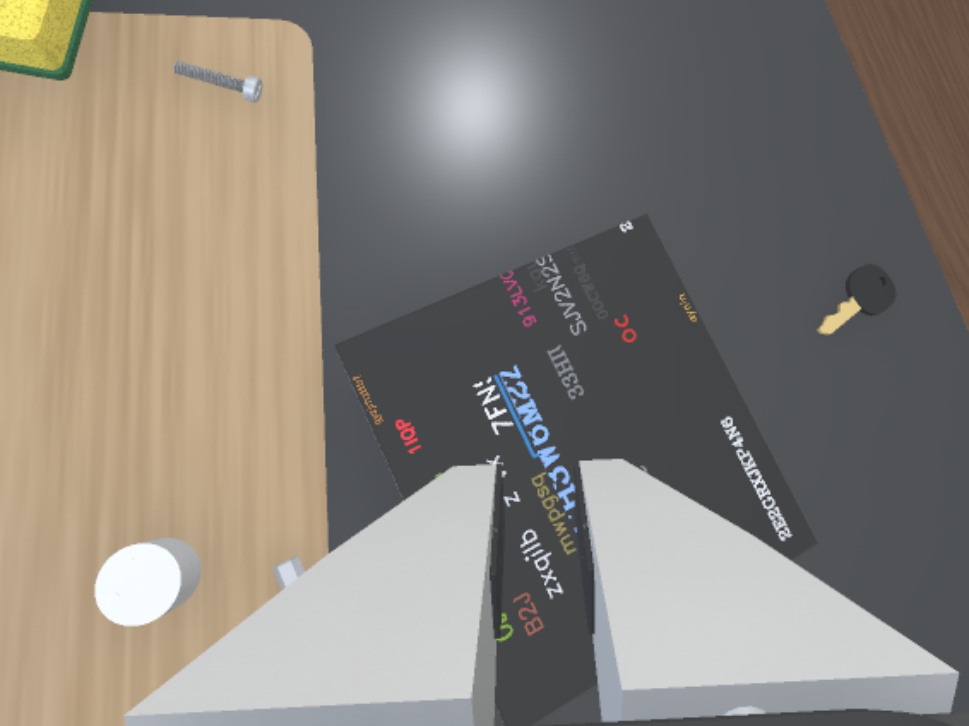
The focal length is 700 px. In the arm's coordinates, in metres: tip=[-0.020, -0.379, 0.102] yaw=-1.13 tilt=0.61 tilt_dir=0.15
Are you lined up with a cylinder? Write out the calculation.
Cylinder: at (148, 581)
Where the gripper would land if lowered straight down: (484, 487)
Gap right in the image ≈ -0.096 m
Gap up in the image ≈ -0.023 m
Image right, in the arm's axes = (cos(yaw), sin(yaw)) = (cos(-1.13), sin(-1.13)) = (0.427, -0.904)
Image up, in the arm's axes = (-sin(yaw), cos(yaw)) = (0.904, 0.427)
Move = gap right × image right + gap up × image up = -0.096 × (0.427, -0.904) + (-0.023) × (0.904, 0.427) = (-0.062, 0.077) m
Target = tip + move = (-0.020, -0.379) + (-0.062, 0.077) = (-0.082, -0.302) m
Distance to move = √((-0.062)² + 0.077²) = 0.099 m
Lined up (within 0.02 m)? 0.099 ≥ 0.02, so no
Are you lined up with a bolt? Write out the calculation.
Bolt: at (221, 79)
Where the gripper would land if lowered straight down: (484, 487)
Gap right in the image ≈ -0.089 m
Gap up in the image ≈ 0.155 m
Image right, in the arm's axes = (cos(yaw), sin(yaw)) = (cos(-1.13), sin(-1.13)) = (0.427, -0.904)
Image up, in the arm's axes = (-sin(yaw), cos(yaw)) = (0.904, 0.427)
Move = gap right × image right + gap up × image up = -0.089 × (0.427, -0.904) + 0.155 × (0.904, 0.427) = (0.102, 0.147) m
Target = tip + move = (-0.020, -0.379) + (0.102, 0.147) = (0.082, -0.232) m
Distance to move = √(0.102² + 0.147²) = 0.179 m
Lined up (within 0.02 m)? 0.179 ≥ 0.02, so no
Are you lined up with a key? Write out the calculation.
Key: at (861, 297)
Where the gripper would land if lowered straight down: (484, 487)
Gap right in the image ≈ 0.177 m
Gap up in the image ≈ 0.073 m
Image right, in the arm's axes = (cos(yaw), sin(yaw)) = (cos(-1.13), sin(-1.13)) = (0.427, -0.904)
Image up, in the arm's axes = (-sin(yaw), cos(yaw)) = (0.904, 0.427)
Move = gap right × image right + gap up × image up = 0.177 × (0.427, -0.904) + 0.073 × (0.904, 0.427) = (0.142, -0.129) m
Target = tip + move = (-0.020, -0.379) + (0.142, -0.129) = (0.122, -0.508) m
Distance to move = √(0.142² + (-0.129)²) = 0.192 m
Lined up (within 0.02 m)? 0.192 ≥ 0.02, so no
